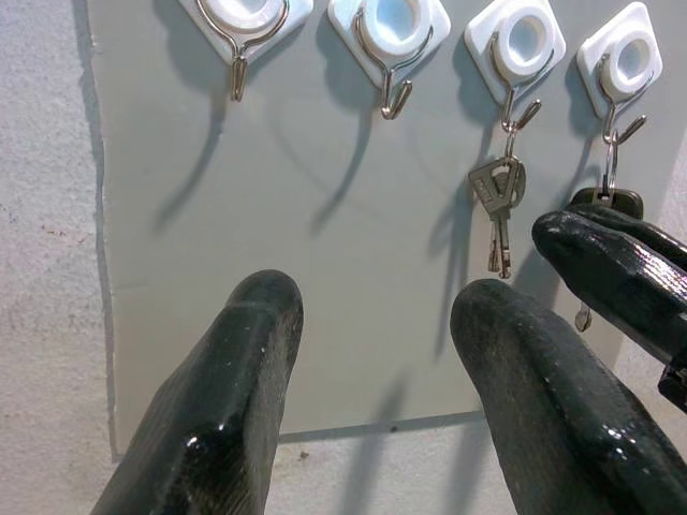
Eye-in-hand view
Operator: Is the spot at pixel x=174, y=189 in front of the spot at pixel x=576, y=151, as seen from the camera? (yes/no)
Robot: Yes.
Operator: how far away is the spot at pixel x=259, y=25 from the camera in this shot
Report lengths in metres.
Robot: 0.161m.
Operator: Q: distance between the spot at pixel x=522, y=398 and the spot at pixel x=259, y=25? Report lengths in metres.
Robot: 0.153m.
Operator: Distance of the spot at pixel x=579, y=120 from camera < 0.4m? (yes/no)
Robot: Yes.
